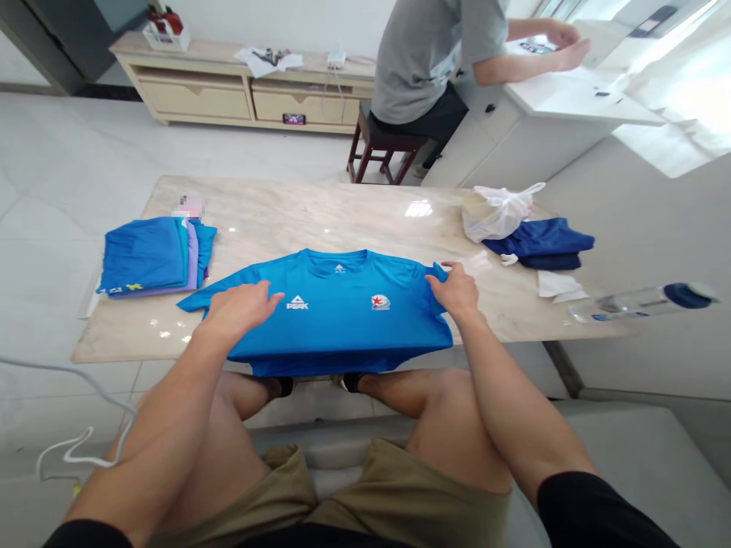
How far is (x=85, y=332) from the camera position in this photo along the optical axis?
41.7 cm

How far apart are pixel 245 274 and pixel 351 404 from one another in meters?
0.73

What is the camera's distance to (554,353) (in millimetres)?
1173

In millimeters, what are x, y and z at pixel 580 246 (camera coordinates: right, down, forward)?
(593, -103, 757)

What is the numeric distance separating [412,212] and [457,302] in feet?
1.56

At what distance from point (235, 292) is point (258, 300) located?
0.04m

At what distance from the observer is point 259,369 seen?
2.146 ft

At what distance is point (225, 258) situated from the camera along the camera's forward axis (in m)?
0.57

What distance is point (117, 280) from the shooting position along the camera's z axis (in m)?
0.43

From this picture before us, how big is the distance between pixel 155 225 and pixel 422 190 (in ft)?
2.71

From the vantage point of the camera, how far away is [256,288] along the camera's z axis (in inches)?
14.23

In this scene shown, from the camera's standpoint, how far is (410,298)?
627 millimetres

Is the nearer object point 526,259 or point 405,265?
point 405,265

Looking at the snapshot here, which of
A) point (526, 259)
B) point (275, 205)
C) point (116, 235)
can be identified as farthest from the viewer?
point (526, 259)

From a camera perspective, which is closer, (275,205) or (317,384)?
(275,205)

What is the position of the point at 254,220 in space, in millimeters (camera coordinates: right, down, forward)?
(-323, -206, 646)

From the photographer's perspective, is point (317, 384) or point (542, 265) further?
point (317, 384)

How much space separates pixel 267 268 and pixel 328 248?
0.18 meters

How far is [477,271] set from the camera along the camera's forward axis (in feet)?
2.35

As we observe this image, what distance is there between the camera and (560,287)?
2.360 ft

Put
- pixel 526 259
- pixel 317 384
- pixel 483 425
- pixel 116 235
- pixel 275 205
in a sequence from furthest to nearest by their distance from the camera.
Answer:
pixel 317 384, pixel 526 259, pixel 275 205, pixel 116 235, pixel 483 425

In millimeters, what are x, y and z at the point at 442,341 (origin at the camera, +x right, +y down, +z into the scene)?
(171, 209, 577)

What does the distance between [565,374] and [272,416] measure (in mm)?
1199
